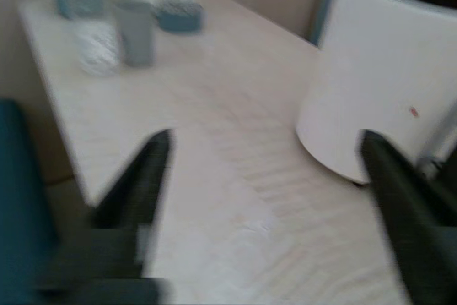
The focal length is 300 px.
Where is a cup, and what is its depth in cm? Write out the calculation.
Pixel: (132, 11)
Edge pixels: (119, 33), (152, 30)
Size in pixels = sqrt((152 - 119)**2 + (33 - 30)**2) = 33 px
True size ~ 6.6 cm
Distance from the camera = focal length * true size / size in pixels = 300 * 6.6 / 33 = 60.0 cm
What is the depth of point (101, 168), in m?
0.42
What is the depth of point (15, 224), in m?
0.70
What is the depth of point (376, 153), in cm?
12.8
